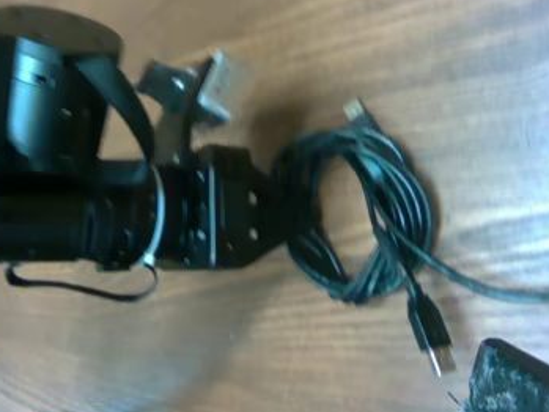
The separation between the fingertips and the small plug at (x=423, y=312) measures 22.4 cm.
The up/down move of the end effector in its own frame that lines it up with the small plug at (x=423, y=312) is 11.7 cm down.
